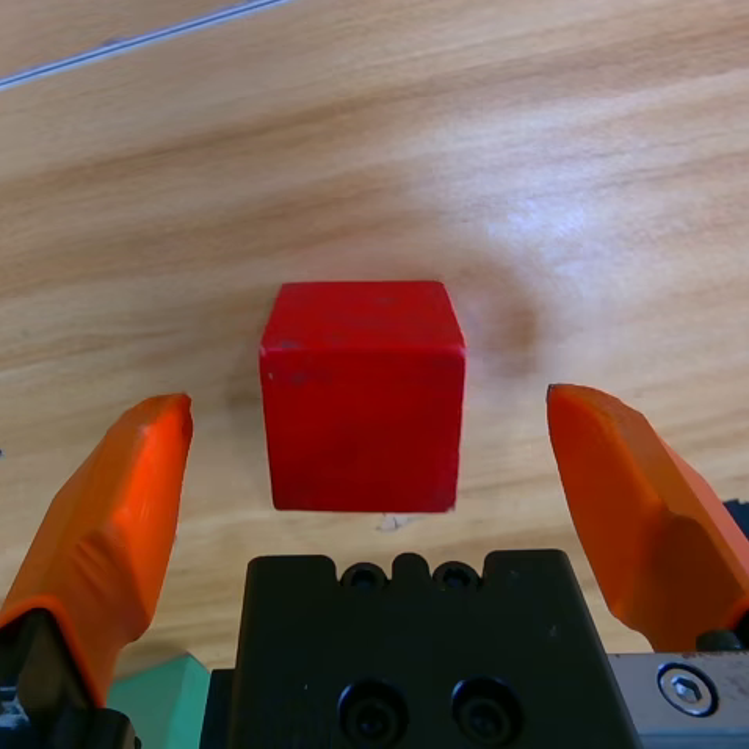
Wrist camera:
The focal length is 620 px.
how wide the red cube at (x=364, y=392) is?

around 0.039 m

Find the depth of the red cube at (x=364, y=392).

around 0.121 m

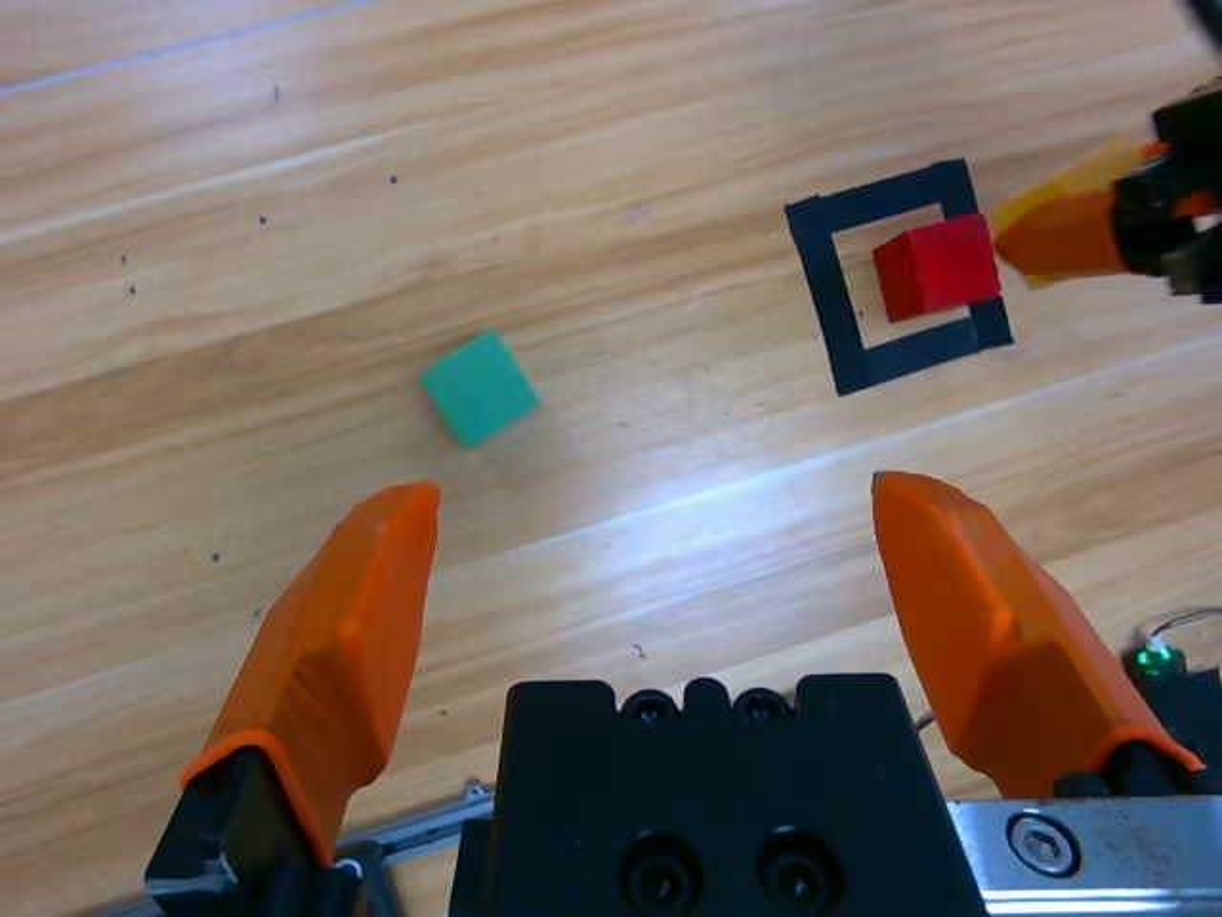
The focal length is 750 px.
how wide the green cube at (x=478, y=386) is?

around 0.042 m

Find the depth of the red cube at (x=936, y=266).

around 0.350 m

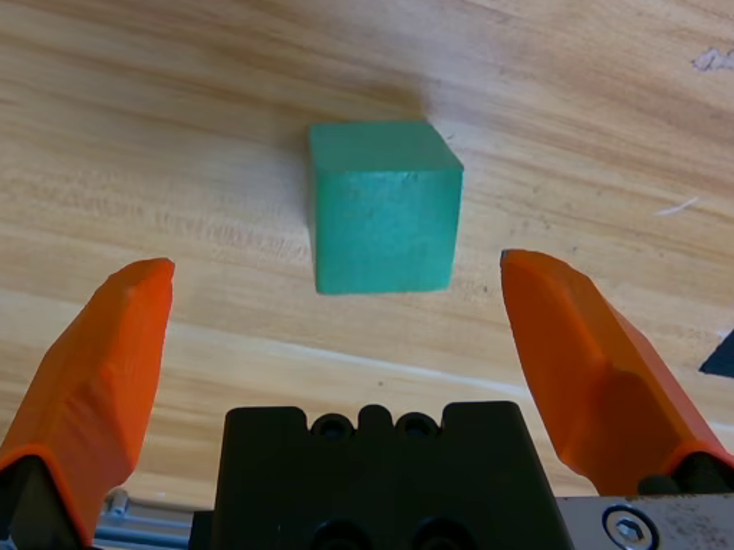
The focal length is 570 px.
Find the depth of the green cube at (x=385, y=210).

around 0.156 m

